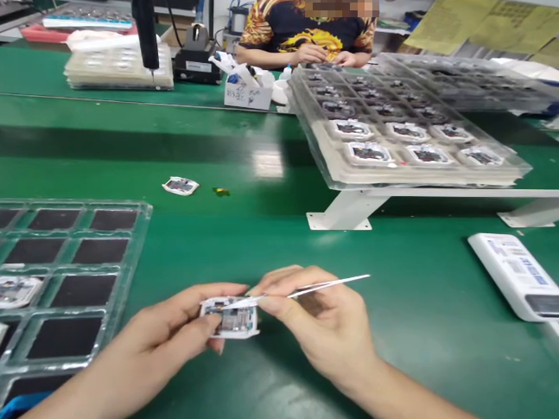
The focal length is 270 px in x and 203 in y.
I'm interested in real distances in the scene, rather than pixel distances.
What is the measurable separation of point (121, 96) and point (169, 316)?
69.8 cm

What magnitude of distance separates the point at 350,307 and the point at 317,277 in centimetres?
3.8

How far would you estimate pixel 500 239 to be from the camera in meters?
0.452

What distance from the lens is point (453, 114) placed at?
1.309ft

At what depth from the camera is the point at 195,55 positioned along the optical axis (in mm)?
608

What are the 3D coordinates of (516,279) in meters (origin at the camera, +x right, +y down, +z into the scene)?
(0.313, 0.119, 0.411)

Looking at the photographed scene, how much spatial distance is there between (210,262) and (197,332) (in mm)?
158

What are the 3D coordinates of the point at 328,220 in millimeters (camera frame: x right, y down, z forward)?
(74, 20, 436)

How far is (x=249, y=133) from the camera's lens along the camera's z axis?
2.299 feet

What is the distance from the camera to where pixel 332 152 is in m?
0.295

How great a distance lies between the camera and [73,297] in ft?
1.031

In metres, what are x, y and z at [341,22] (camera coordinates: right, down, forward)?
(0.227, -0.897, 0.876)

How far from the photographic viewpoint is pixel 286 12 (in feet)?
2.657

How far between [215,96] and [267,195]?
1.404 ft

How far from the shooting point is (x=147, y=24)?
44.8 centimetres

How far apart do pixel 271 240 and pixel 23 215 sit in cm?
34.0

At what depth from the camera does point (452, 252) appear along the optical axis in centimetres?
45.6
